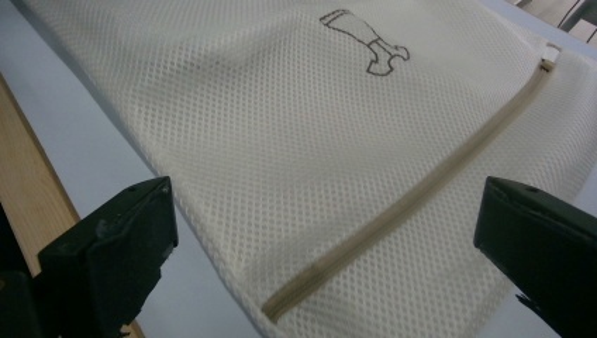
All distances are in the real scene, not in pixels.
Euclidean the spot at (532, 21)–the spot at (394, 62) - 24.1 centimeters.
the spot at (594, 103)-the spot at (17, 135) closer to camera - The spot at (17, 135).
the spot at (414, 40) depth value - 28.0 centimeters.
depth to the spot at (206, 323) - 14.1 centimeters.
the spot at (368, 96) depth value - 22.6 centimeters.
